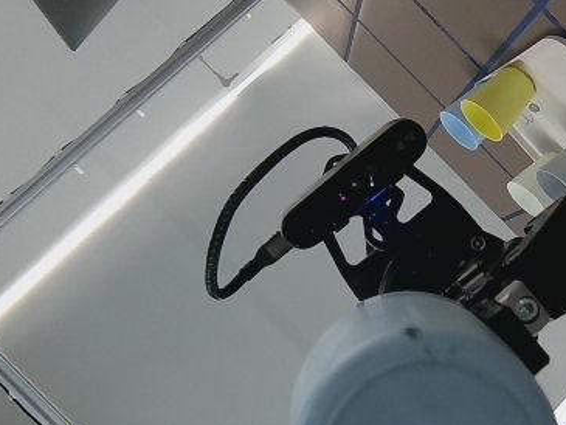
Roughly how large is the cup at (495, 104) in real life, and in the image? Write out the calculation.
True span: about 10.3 cm
Edges: (473, 127), (527, 73)
Apparent span = sqrt((527 - 473)^2 + (127 - 73)^2) = 76 px
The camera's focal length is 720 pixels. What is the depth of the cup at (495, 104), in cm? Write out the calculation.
Distance = focal length * true span / apparent span = 720 * 10.3 / 76 = 97.6 cm
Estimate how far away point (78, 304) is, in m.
2.575
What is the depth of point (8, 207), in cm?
141.0
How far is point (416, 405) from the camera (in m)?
0.192
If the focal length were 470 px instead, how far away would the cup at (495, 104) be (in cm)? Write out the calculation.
Distance = focal length * true span / apparent span = 470 * 10.3 / 76 = 63.7 cm
